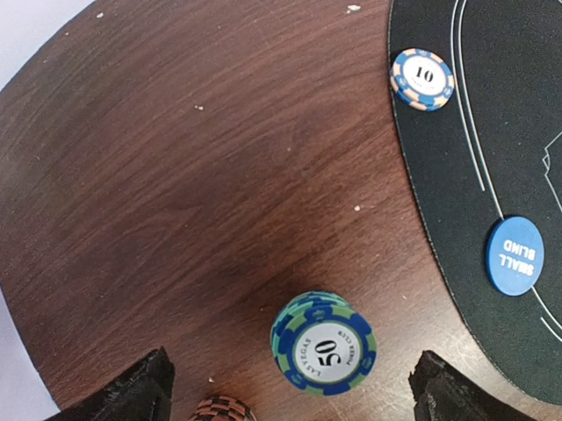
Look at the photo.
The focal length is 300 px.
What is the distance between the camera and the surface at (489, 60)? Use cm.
Maybe 15.6 cm.
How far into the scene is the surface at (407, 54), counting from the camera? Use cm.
Looks like 15.2 cm.
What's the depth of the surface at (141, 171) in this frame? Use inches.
Its depth is about 6.5 in.
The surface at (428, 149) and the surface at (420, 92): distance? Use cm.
Best guess: 3.4 cm.
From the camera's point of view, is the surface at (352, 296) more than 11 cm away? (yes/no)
yes
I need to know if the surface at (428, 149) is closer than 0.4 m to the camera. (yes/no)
yes
